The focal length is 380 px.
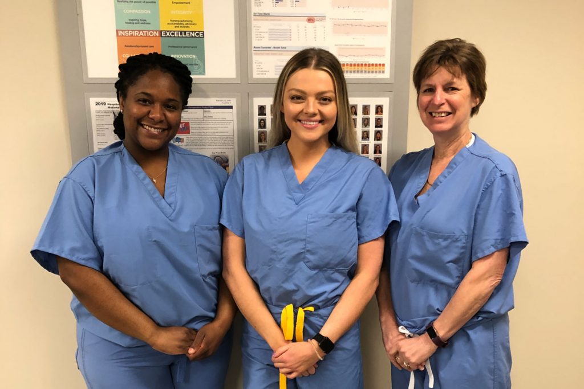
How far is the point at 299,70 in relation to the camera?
1.15m

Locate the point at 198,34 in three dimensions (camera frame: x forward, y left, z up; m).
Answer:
(1.40, 0.35, 0.59)

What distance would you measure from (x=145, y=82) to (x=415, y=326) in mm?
1115

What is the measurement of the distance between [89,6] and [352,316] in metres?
1.40

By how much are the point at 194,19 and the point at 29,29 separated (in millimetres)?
616

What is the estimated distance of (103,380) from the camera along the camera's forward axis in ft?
3.77

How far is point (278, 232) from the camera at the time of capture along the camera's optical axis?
111cm

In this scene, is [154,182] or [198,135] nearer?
[154,182]

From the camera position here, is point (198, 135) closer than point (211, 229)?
No

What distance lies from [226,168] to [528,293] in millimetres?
1441

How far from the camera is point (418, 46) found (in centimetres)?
153

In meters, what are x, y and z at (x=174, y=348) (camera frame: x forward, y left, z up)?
(1.14, 0.35, -0.46)

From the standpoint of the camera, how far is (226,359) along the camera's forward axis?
52.1 inches

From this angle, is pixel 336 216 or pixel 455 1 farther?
pixel 455 1

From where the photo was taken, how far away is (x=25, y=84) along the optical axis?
143 cm

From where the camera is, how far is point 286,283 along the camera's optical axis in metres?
1.12

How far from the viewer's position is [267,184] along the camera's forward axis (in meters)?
1.20

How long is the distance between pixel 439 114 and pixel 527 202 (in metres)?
0.81

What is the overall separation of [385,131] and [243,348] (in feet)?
3.18

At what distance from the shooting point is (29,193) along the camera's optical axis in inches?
58.7

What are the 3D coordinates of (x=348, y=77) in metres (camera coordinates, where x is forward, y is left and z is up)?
(1.46, -0.22, 0.45)
